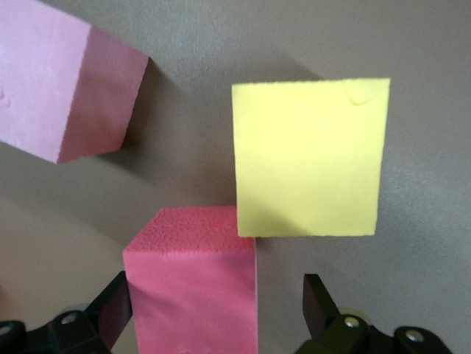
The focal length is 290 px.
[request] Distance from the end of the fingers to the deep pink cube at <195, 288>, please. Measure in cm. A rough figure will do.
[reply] 3 cm
